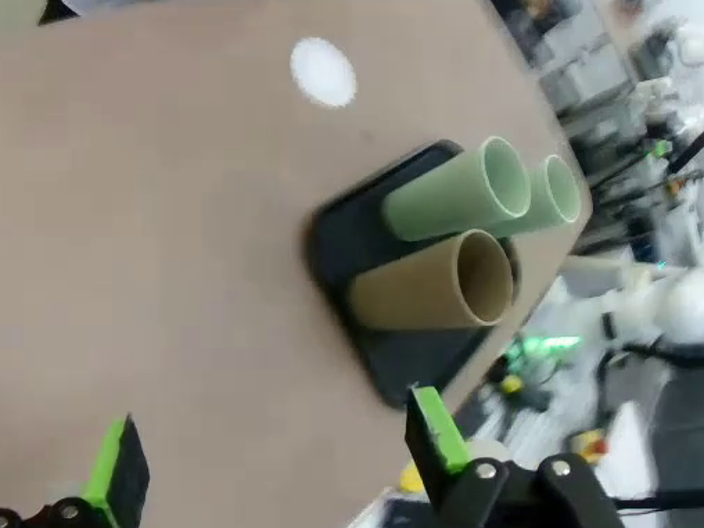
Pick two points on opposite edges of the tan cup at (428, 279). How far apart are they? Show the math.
Actual size ≈ 7.5 cm
Opposite edges: (417, 252), (448, 328)
Size in the image = √((448 - 417)² + (328 - 252)²) = 82 px
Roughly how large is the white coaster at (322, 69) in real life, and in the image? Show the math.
Actual size ≈ 9.5 cm
Opposite edges: (295, 45), (351, 100)
Size in the image = √((351 - 295)² + (100 - 45)²) = 78 px
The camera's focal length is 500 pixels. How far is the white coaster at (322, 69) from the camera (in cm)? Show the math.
Distance = focal length · actual size / size in the image = 500 · 9.5 / 78 = 60.9 cm
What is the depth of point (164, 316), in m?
0.422
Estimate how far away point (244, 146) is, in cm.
50.0
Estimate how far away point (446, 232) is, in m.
0.556
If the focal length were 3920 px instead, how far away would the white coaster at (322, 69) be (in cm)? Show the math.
Distance = focal length · actual size / size in the image = 3920 · 9.5 / 78 = 477.4 cm
